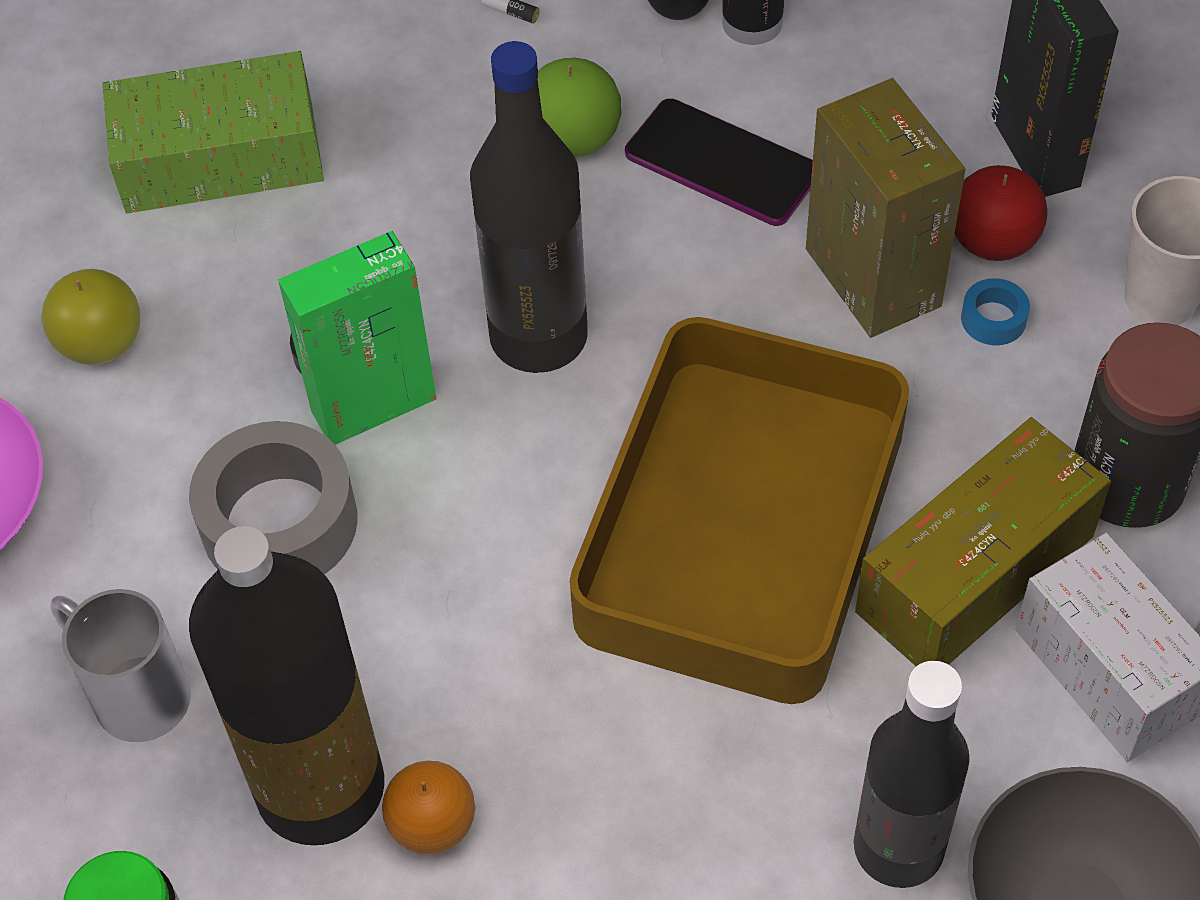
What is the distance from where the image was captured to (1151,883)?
54.00 inches

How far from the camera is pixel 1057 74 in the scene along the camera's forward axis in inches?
62.79

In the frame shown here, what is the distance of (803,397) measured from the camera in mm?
1598

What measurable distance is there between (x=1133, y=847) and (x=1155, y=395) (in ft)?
0.97

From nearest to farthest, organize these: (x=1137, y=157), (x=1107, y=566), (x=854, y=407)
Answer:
1. (x=1107, y=566)
2. (x=854, y=407)
3. (x=1137, y=157)

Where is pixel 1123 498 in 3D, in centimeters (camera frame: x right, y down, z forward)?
(36.7, 3.4, 149.6)

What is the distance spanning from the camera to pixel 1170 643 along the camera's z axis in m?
1.40

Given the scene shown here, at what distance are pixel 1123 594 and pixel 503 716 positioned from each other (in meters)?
0.42

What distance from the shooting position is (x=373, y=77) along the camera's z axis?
1793 millimetres

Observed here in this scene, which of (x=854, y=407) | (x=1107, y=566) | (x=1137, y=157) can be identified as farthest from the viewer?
(x=1137, y=157)

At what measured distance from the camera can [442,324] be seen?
5.410ft

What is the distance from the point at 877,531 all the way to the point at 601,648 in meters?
0.22

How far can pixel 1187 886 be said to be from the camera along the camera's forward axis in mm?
1350

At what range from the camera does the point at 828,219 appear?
63.35 inches

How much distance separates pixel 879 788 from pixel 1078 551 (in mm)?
253

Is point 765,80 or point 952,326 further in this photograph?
point 765,80

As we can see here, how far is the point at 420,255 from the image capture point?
1.69 metres

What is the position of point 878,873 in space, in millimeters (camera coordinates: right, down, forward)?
(180, 274, 1380)

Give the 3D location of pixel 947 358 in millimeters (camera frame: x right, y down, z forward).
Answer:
(263, -69, 1617)

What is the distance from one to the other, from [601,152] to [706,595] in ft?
1.39

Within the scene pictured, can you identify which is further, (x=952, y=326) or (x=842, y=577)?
(x=952, y=326)

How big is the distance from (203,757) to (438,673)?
16.9cm

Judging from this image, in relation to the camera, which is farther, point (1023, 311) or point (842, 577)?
point (1023, 311)
